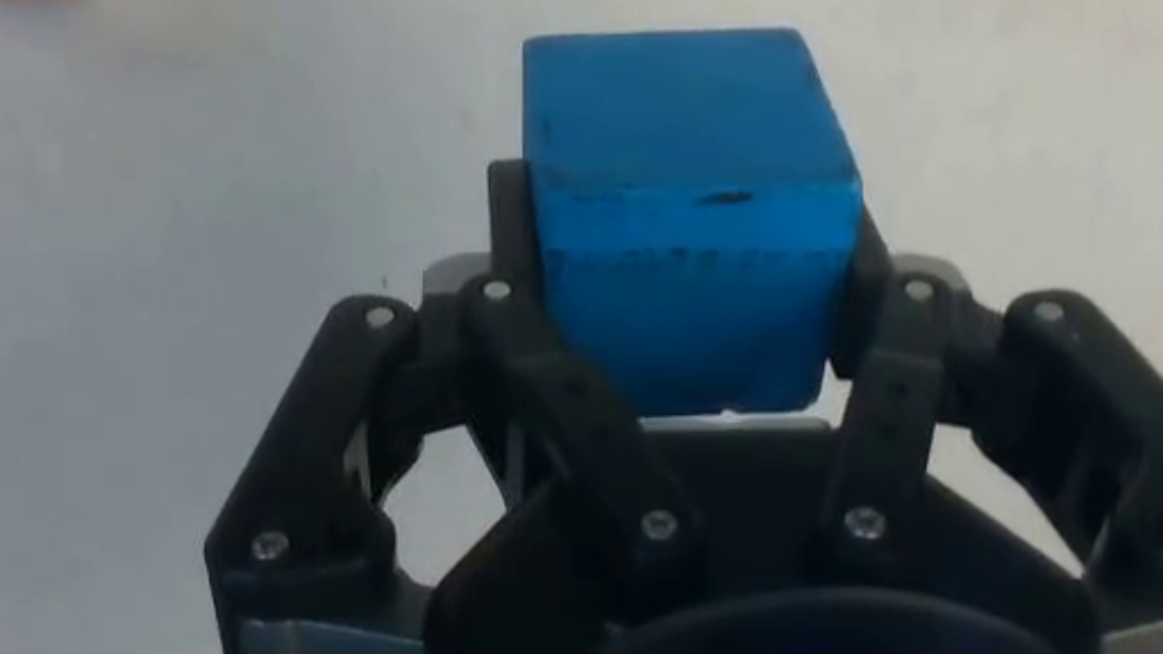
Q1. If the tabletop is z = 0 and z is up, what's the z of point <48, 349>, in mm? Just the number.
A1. 0

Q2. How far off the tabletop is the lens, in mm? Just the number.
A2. 415

